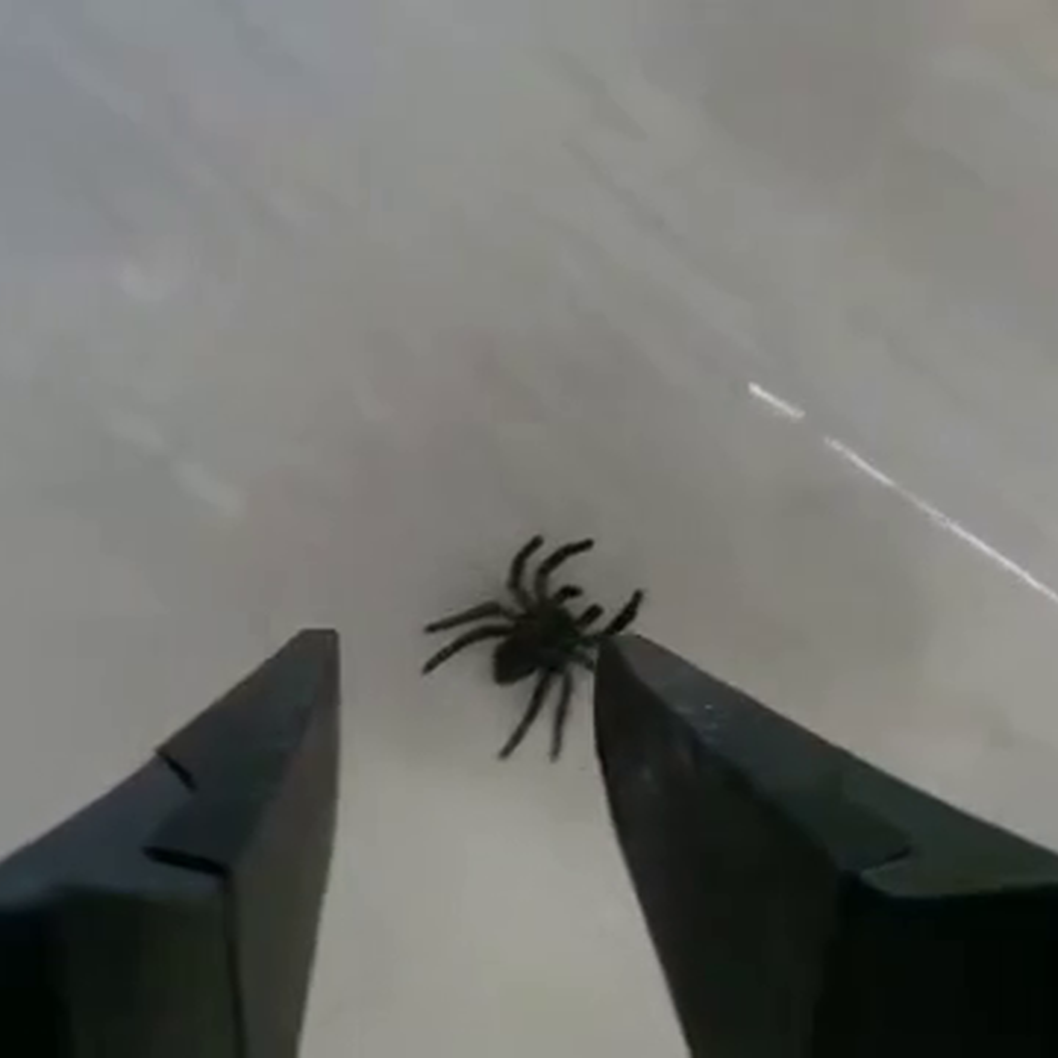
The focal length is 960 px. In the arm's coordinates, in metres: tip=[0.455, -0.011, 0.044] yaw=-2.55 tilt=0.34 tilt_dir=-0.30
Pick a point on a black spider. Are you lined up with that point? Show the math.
Black spider: at (553, 642)
Spot straight below the gripper: (528, 622)
Error right in the picture ≈ 0.004 m
Error up in the picture ≈ -0.003 m
Picture right, in the arm's axes = (cos(yaw), sin(yaw)) = (cos(-2.55), sin(-2.55)) = (-0.830, -0.558)
Picture up, in the arm's axes = (-sin(yaw), cos(yaw)) = (0.558, -0.830)
Move = error right × picture right + error up × picture up = 0.004 × (-0.830, -0.558) + (-0.003) × (0.558, -0.830) = (-0.005, 0.000) m
Target = tip + move = (0.455, -0.011) + (-0.005, 0.000) = (0.450, -0.011) m
Length of the move = √((-0.005)² + 0.000²) = 0.005 m
Lined up (within 0.02 m)? 0.005 < 0.02, so yes
